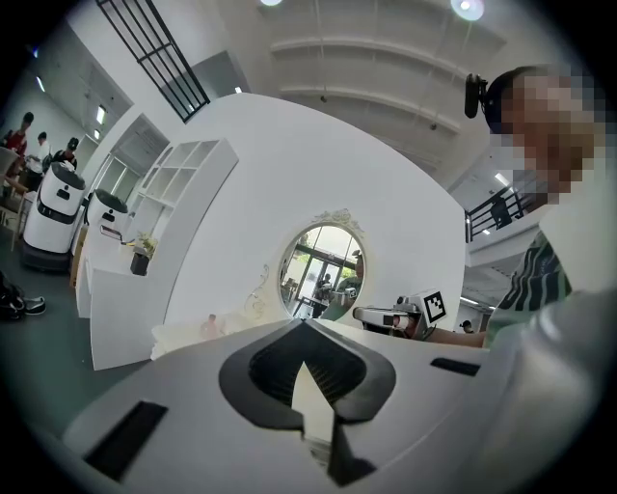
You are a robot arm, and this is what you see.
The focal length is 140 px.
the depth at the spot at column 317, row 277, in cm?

76.0 cm

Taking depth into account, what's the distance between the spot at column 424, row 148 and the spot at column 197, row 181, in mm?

5243 mm

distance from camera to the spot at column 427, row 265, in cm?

69.5 cm

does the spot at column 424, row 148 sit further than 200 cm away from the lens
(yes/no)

yes

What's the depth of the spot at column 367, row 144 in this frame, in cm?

98.9 cm

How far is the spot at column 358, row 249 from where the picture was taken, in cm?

77.1 cm

